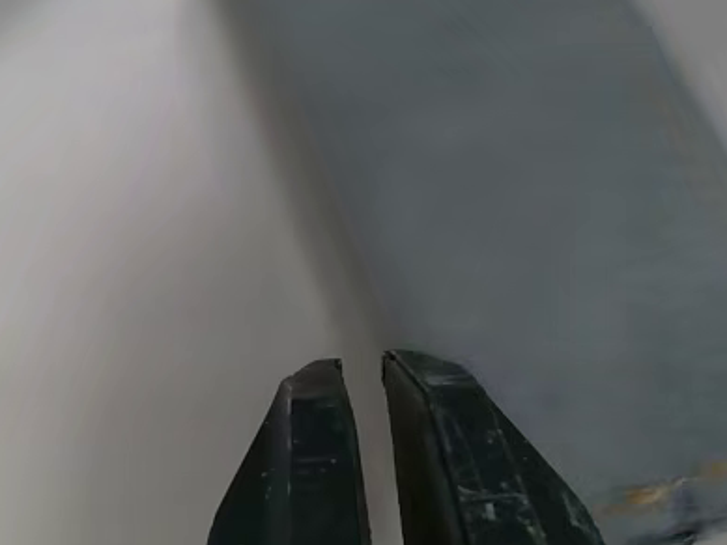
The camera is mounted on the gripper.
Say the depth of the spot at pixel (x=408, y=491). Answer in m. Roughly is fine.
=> 0.08 m
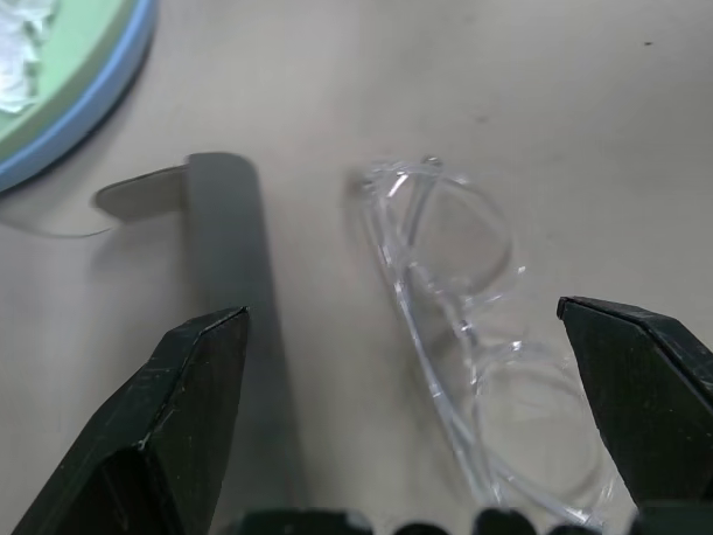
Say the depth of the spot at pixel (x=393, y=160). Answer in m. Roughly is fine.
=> 0.16 m
